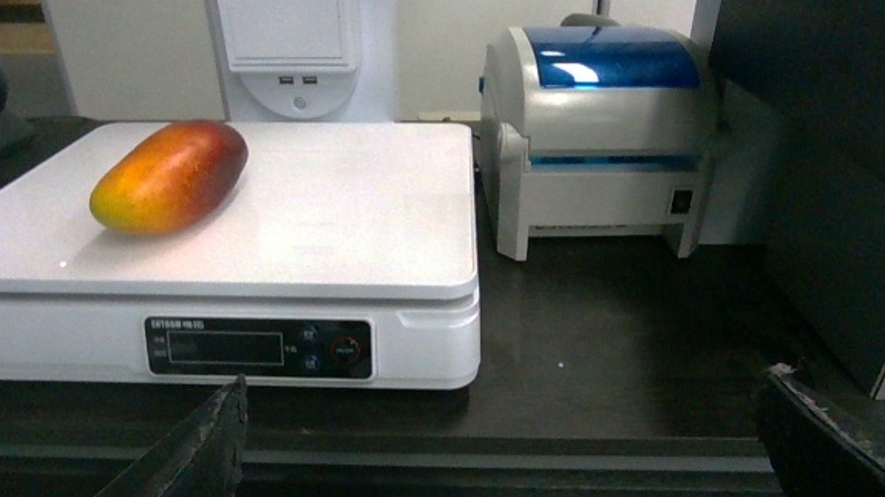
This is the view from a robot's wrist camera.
how far away is the mango from the camera in this shot -> Looks like 15 inches.
Is the mango more than 4 inches in width? -> No.
